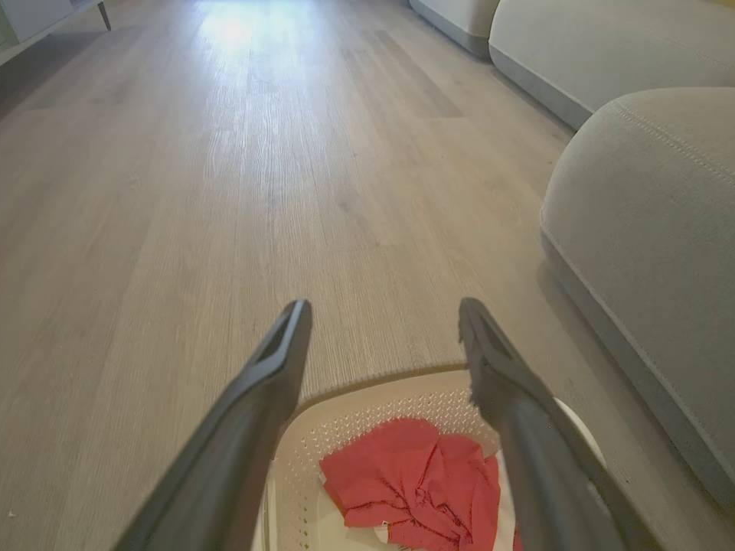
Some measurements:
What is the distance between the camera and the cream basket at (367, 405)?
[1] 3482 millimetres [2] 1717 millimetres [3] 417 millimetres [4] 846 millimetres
3
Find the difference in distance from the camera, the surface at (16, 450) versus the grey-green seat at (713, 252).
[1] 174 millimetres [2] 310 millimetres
1
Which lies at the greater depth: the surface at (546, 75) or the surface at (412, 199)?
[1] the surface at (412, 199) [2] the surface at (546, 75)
2
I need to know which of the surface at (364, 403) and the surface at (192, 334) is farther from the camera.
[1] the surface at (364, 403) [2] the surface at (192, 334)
2
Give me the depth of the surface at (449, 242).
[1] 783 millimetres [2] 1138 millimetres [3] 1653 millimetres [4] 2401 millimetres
1
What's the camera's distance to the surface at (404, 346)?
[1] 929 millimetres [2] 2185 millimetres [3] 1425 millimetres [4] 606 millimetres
4
